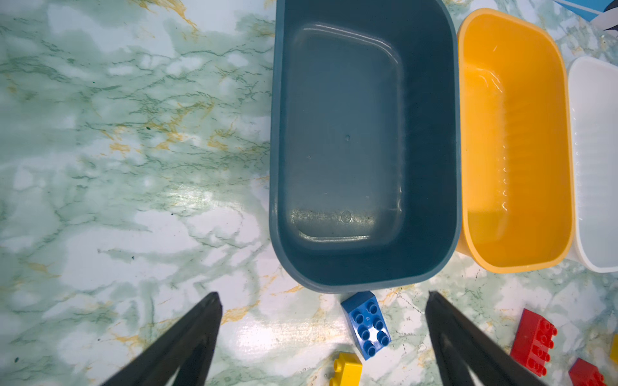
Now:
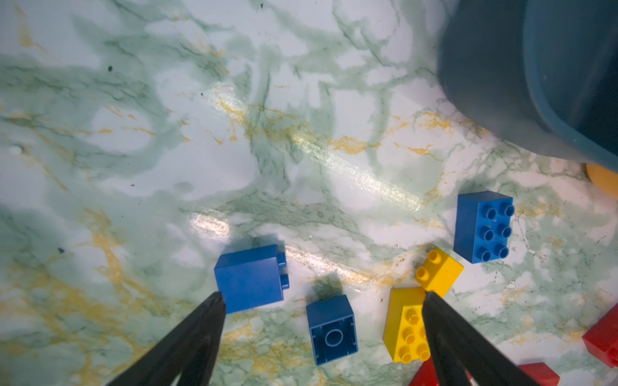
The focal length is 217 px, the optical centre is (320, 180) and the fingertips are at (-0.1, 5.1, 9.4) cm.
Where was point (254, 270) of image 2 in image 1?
out of view
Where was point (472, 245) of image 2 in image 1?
[360, 345]
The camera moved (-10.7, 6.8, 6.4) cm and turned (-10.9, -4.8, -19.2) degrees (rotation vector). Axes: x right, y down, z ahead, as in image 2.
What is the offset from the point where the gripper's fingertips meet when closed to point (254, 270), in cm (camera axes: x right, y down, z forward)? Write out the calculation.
In image 1: out of view, so can't triangulate
Depth by eye: about 13.9 cm
Right of the camera: about -4.3 cm
Down from the camera: about 5.5 cm
Offset = (right, down, depth) - fingertips = (-4.3, 5.5, 13.9) - (-0.1, 5.1, 9.4) = (-4.2, 0.4, 4.5) cm
Is that point where the fingertips would close? no
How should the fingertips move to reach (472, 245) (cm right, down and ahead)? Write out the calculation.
In image 1: (360, 345)
Lens distortion: small
With the camera's turn undone = (360, 345) rotated by (10.9, 4.8, 19.2) degrees = (329, 295)
Parallax in x = 329 - 472 = -143 px
Pixels from centre = 329 - 320 = 9 px
Depth = (focal length * move right - pixels from centre * move ahead) / parallax = (217 * (-10.7) - 9 * 6.4) / (-143) = (-2321.9 - 57.6) / (-143) = -2379.5 / (-143) = 16.6 cm
Right of the camera: about 11.6 cm
Down from the camera: about 4.7 cm
Offset = (right, down, depth) - fingertips = (11.6, 4.7, 16.6) - (-0.1, 5.1, 9.4) = (11.7, -0.4, 7.2) cm
Is that point where the fingertips would close? no
